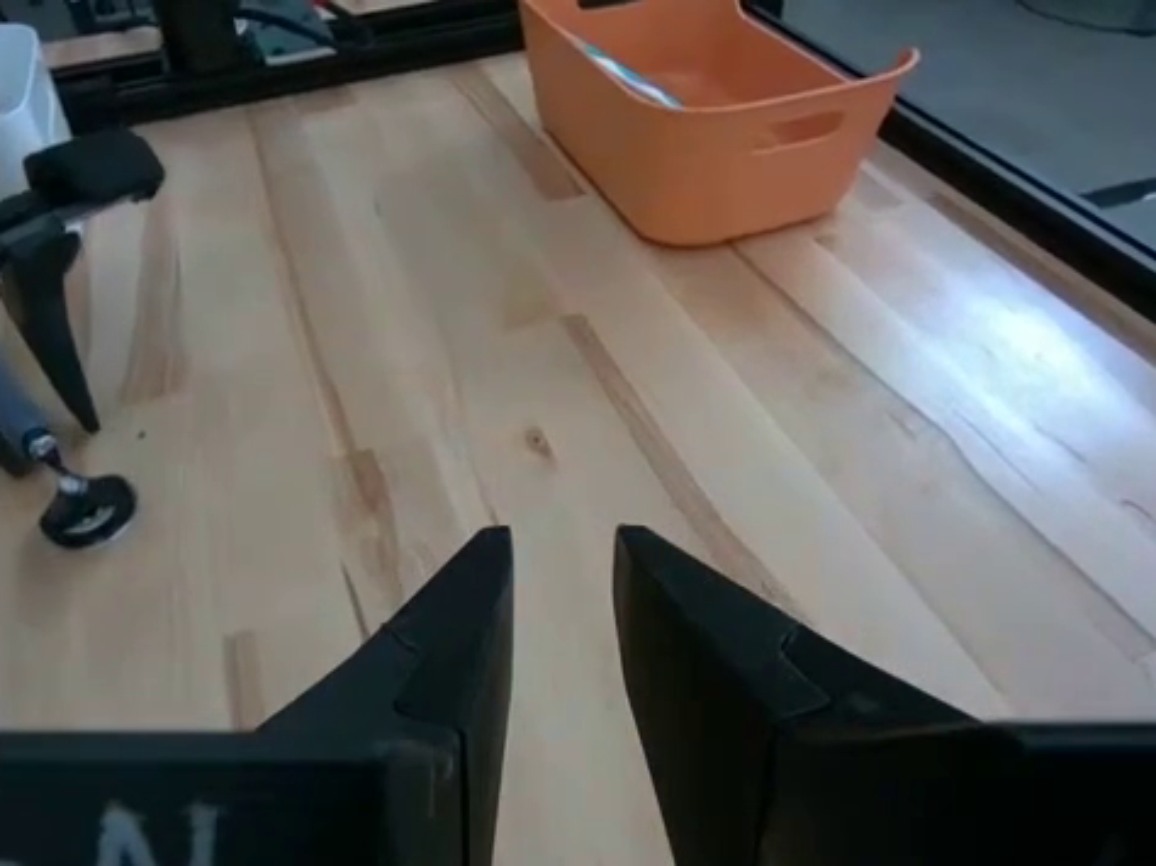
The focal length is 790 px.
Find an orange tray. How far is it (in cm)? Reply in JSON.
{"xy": [721, 169], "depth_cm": 35.6}
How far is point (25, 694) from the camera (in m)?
0.249
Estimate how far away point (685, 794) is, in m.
0.080
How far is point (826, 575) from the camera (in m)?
0.265
